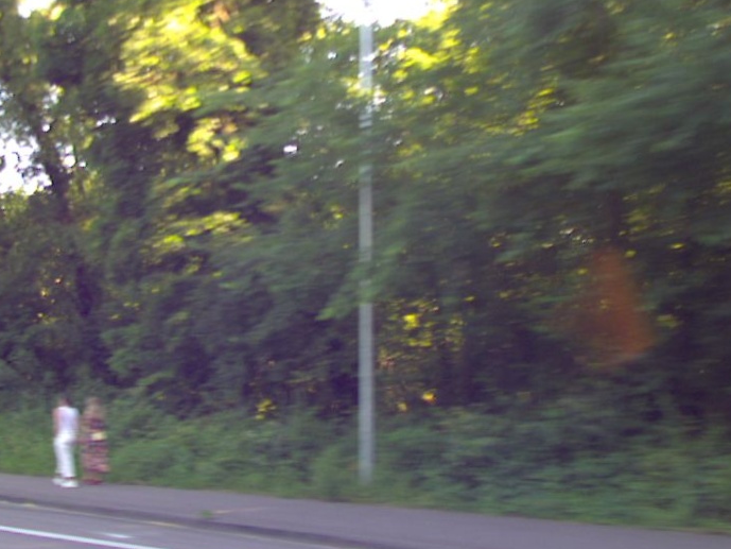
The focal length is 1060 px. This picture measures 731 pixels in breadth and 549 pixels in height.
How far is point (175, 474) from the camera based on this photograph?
18.4 meters

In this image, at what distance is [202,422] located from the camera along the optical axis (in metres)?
24.1

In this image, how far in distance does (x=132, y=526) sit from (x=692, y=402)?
303 inches

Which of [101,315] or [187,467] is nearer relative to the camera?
[187,467]

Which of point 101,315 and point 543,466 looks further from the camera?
point 101,315

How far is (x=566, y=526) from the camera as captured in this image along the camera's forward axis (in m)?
13.1

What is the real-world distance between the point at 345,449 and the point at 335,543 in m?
5.44

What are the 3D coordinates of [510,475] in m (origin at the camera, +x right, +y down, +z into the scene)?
(1.94, 2.68, 14.91)

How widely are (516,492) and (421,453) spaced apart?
2326mm

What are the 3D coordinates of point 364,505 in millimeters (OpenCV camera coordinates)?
(-24, 3266, 15401)

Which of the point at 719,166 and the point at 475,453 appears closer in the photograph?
the point at 719,166

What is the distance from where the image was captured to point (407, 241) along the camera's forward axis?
13877mm

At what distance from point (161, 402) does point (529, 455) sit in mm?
11778

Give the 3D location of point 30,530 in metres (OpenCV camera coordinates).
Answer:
(-4.21, 3.12, 12.69)

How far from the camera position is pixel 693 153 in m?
12.4

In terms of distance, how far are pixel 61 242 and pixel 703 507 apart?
22.0 metres

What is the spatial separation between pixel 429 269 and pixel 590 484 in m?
3.80

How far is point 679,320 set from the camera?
1588cm

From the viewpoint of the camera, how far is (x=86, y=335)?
31533mm

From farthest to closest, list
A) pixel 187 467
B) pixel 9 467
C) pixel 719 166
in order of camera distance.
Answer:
pixel 9 467
pixel 187 467
pixel 719 166

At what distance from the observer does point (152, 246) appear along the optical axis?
22.5m

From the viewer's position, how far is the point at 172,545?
459 inches

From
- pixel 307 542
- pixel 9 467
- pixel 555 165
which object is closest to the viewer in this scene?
pixel 307 542
